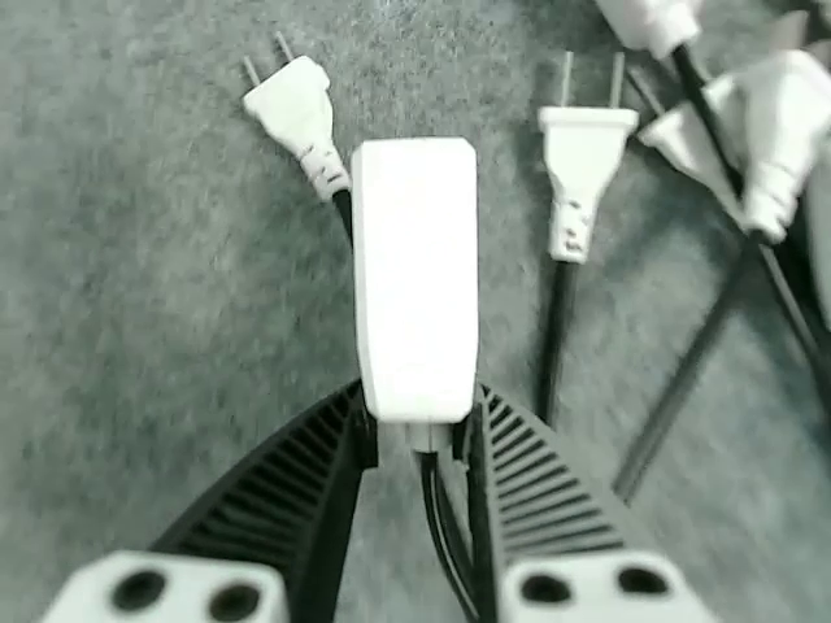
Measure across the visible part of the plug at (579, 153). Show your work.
Actual span ≈ 2.0 cm
Edge pixels: (544, 140), (617, 167)
Apparent span = √((617 - 544)² + (167 - 140)²) = 78 px
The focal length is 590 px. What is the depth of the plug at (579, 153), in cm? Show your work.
Distance from the camera = focal length × actual span / apparent span = 590 × 2.0 / 78 = 15.1 cm
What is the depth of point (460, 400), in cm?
10.9
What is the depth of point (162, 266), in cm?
19.2
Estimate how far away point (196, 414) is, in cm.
19.4
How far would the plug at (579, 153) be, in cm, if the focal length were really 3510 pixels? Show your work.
Distance from the camera = focal length × actual span / apparent span = 3510 × 2.0 / 78 = 90.0 cm
